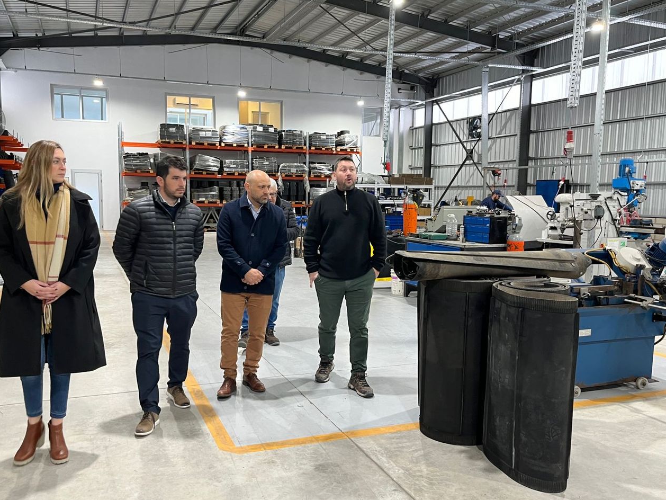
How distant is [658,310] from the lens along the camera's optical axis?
4.63m

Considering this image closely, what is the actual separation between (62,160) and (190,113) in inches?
760

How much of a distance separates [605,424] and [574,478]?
0.99 m

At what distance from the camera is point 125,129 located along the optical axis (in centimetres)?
2021

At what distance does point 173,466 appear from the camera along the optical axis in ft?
10.3

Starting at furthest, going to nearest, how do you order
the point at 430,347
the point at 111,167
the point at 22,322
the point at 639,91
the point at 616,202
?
the point at 111,167 > the point at 639,91 > the point at 616,202 > the point at 430,347 > the point at 22,322

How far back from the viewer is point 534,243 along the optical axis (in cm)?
842

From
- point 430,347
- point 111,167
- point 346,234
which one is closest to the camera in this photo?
point 430,347

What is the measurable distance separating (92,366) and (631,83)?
59.0ft

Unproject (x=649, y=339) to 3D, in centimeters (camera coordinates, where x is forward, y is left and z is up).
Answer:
(480, -270, -77)

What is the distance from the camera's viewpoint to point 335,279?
4461mm

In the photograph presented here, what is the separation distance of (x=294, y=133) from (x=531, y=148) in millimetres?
8606

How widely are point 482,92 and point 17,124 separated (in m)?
16.3

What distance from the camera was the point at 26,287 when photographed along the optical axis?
2.91 metres

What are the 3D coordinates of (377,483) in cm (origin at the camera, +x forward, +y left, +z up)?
(305, -24, -130)

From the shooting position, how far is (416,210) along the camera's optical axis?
9988mm

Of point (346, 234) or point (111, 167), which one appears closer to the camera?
point (346, 234)

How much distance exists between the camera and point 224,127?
64.2ft

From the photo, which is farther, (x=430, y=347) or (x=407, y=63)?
(x=407, y=63)

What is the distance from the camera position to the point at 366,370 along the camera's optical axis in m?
4.69

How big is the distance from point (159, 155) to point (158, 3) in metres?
4.70

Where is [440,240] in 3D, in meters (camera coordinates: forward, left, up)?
(8.49, -1.63, 0.15)
